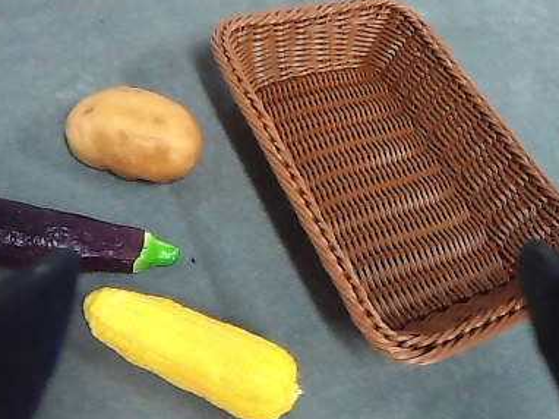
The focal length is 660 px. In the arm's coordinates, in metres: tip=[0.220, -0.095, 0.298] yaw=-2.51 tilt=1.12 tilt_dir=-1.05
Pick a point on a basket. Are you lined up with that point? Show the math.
Basket: pixel (400, 164)
Going straight down, the gripper lands: below the picture
Error right in the picture ≈ 0.144 m
Error up in the picture ≈ 0.276 m
Picture right, in the arm's axes = (cos(yaw), sin(yaw)) = (cos(-2.51), sin(-2.51)) = (-0.807, -0.590)
Picture up, in the arm's axes = (-sin(yaw), cos(yaw)) = (0.590, -0.807)
Move = error right · picture right + error up · picture up = 0.144 · (-0.807, -0.590) + 0.276 · (0.590, -0.807) = (0.047, -0.308) m
Target = tip + move = (0.220, -0.095) + (0.047, -0.308) = (0.267, -0.403) m
Length of the move = √(0.047² + (-0.308)²) = 0.312 m
Lined up (within 0.02 m)? 0.312 ≥ 0.02, so no
